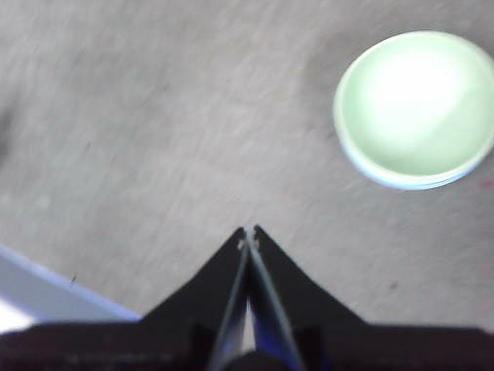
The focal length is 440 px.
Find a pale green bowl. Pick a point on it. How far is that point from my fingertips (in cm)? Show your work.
Where the fingertips would meet: at (249, 238), depth ≈ 13.4 cm
Pale green bowl: at (420, 108), depth ≈ 45.1 cm
Ahead = object depth − fingertip depth = 45.1 − 13.4 = 31.7 cm
Right of the fingertips ≈ 17.5 cm
Down from the fingertips ≈ -7.2 cm
Total distance = √(ahead² + right² + down²) = √(31.7² + 17.5² + (-7.2)²) = 36.9 cm
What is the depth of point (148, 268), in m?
0.483
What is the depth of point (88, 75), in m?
0.581
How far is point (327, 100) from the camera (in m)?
0.493
